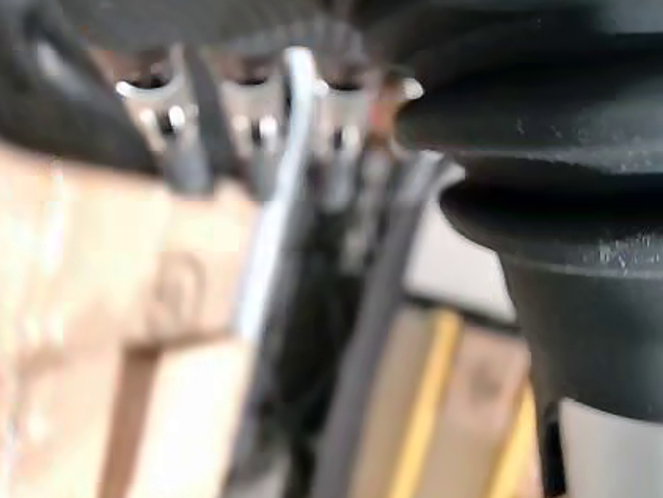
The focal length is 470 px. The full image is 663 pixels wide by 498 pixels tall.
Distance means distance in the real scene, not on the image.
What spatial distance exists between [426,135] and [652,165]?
0.028m

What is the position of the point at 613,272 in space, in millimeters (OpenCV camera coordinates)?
(35, 3, 64)

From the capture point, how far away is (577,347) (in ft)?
0.253

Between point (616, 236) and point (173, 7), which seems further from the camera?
point (173, 7)

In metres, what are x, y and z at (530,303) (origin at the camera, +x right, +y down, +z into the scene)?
(0.032, 0.009, 0.081)

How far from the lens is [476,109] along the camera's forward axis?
0.066 metres

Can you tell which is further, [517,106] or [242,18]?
[242,18]

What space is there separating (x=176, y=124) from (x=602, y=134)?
0.112 m

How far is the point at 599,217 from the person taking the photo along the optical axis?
64mm

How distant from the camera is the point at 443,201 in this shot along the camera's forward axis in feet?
0.303

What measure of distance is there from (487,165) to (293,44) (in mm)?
48

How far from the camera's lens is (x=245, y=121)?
142mm

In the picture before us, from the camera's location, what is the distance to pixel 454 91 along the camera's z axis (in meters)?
0.070

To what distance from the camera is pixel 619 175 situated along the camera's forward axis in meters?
0.064

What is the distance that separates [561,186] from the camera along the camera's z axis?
0.223ft

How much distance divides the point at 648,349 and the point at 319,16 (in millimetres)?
74

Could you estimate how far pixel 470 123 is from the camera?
6.7 centimetres

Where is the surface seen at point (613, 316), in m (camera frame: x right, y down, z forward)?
(0.039, 0.010, 0.071)
